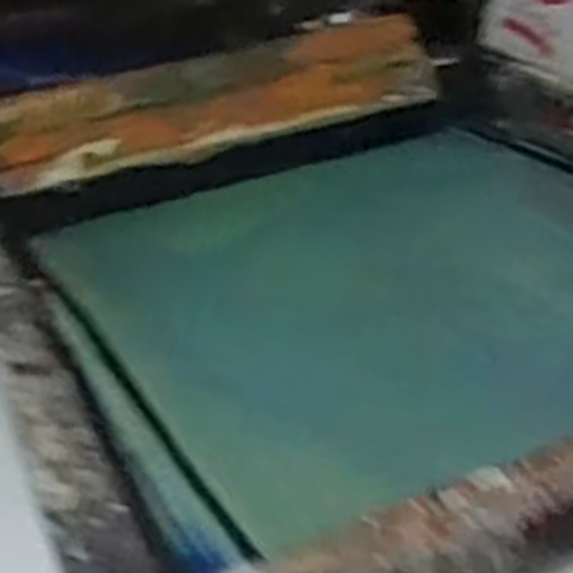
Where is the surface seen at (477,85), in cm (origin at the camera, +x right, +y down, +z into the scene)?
(14.9, -15.7, 90.1)

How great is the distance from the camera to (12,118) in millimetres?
840

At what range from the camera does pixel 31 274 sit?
0.746m

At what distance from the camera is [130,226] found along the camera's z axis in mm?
800

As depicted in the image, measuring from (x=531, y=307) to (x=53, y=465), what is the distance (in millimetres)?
295

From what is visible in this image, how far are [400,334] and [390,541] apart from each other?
263mm

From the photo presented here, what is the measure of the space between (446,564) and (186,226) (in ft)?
1.362

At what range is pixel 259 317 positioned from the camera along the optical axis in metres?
0.687

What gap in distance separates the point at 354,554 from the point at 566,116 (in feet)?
1.626

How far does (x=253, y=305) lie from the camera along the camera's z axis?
27.40 inches

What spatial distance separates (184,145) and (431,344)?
11.15 inches

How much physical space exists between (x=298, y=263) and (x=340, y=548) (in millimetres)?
330

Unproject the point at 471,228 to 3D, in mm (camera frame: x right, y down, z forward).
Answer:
(120, -37, 746)

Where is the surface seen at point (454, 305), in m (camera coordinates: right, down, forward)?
(0.099, 0.011, 0.682)

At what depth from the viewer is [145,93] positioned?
0.859m

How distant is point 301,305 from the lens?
69.6 centimetres

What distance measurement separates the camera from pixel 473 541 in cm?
42.2

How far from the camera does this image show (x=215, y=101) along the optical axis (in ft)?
2.832
